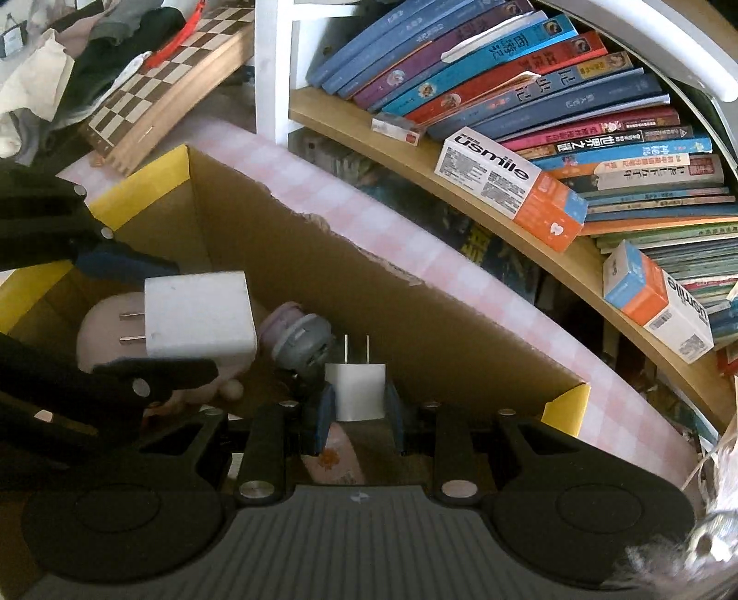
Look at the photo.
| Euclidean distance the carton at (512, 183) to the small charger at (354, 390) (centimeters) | 23.2 |
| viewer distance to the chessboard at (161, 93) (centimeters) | 27.8 |
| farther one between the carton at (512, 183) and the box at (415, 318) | carton |
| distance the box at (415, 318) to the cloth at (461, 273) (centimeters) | 16.6 |
